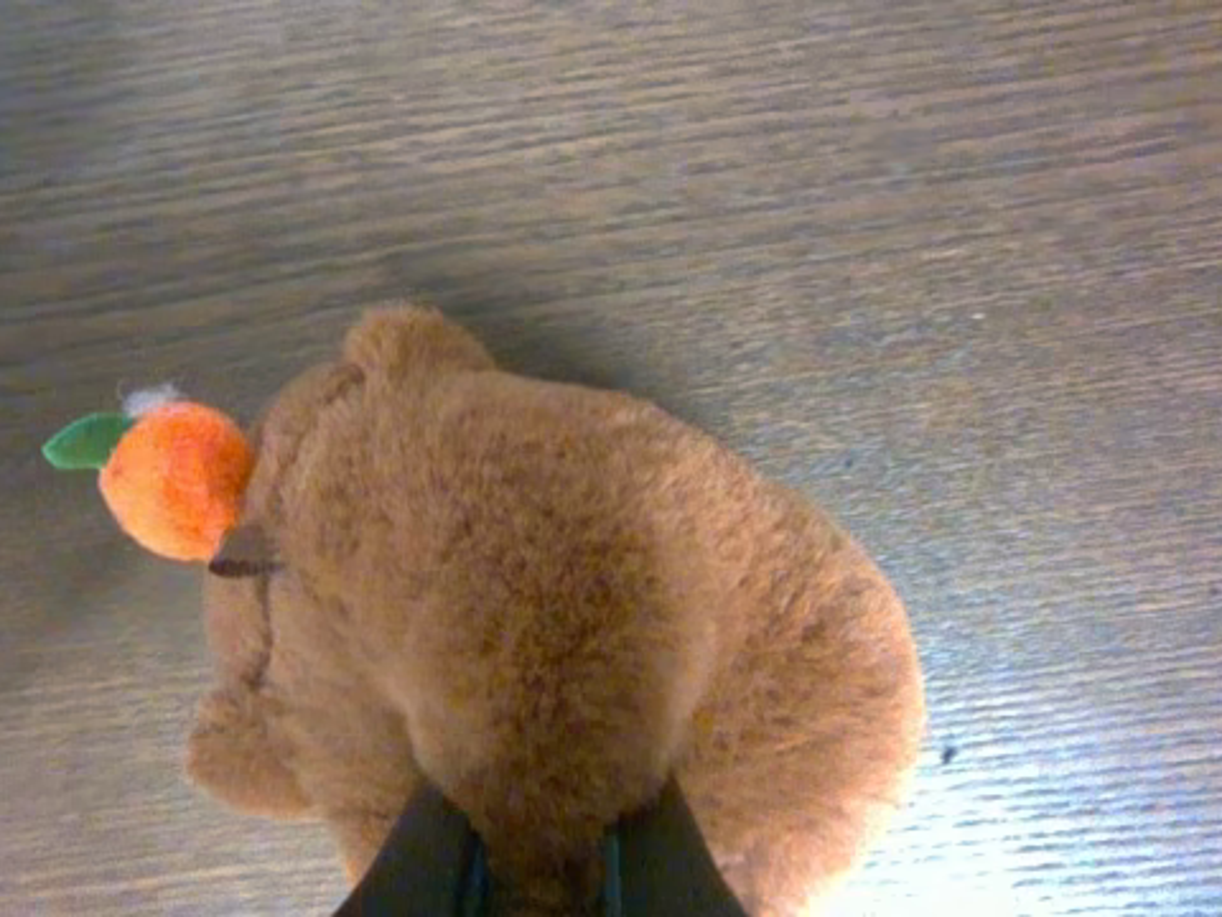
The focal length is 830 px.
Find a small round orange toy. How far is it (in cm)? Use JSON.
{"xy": [171, 454], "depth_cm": 11.6}
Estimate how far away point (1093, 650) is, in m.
0.160
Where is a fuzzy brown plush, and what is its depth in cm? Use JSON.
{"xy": [551, 615], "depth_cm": 8.2}
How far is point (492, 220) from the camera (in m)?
0.170
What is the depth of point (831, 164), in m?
0.169
